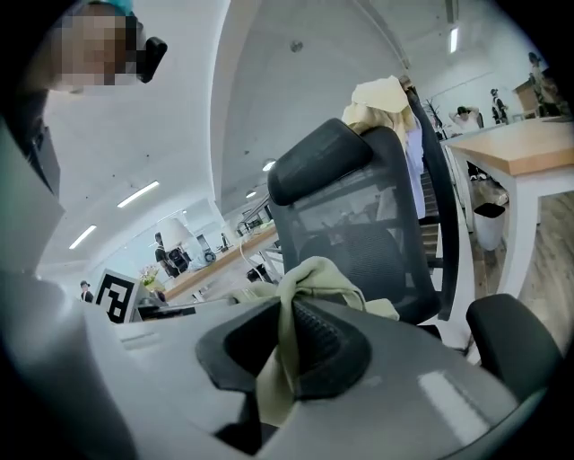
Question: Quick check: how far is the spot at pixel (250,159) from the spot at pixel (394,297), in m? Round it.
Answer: about 5.42 m

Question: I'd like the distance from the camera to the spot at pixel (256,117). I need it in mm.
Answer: about 2866 mm

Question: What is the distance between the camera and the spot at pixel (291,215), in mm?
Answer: about 492 mm

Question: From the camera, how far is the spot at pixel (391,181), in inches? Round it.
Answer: about 11 in

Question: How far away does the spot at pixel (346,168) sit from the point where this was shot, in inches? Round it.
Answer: about 14 in

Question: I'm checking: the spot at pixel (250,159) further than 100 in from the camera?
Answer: yes

